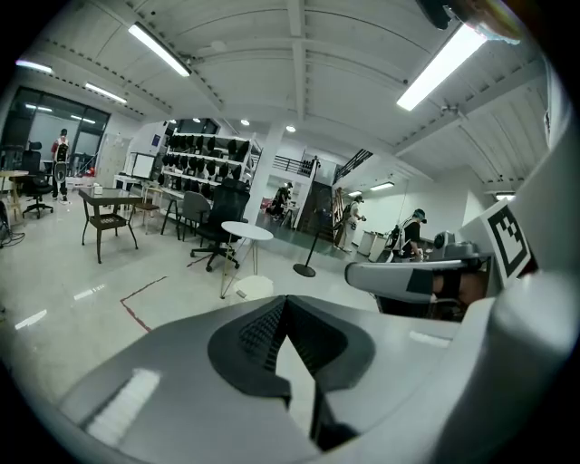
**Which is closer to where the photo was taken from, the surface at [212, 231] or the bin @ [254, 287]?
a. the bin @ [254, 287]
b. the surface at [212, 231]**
a

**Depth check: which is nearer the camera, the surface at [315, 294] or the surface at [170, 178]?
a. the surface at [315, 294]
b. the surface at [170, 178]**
a

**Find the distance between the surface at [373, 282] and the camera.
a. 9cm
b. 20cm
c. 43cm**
a

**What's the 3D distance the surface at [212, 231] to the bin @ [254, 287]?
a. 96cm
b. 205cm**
a

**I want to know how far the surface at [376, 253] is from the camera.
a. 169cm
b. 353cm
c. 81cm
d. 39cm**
b

